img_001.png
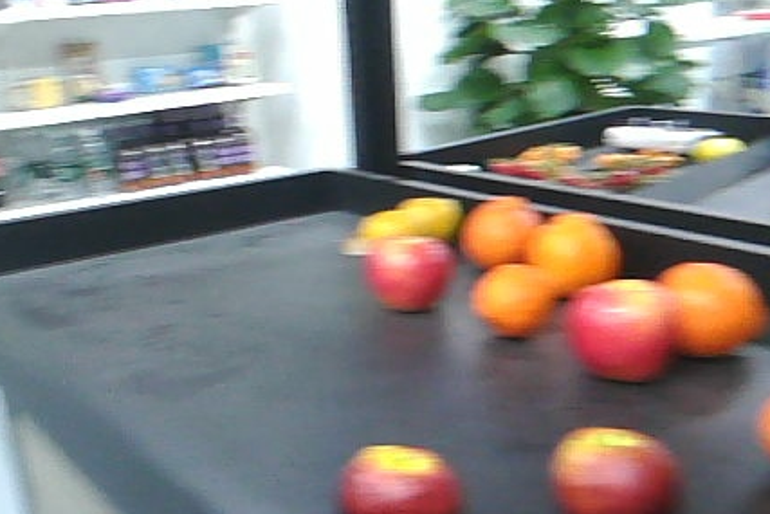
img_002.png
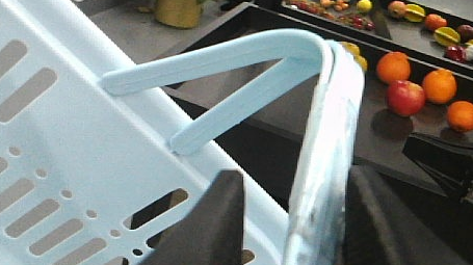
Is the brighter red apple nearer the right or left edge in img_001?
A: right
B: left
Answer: A
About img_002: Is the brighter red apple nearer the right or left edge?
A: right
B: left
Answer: A
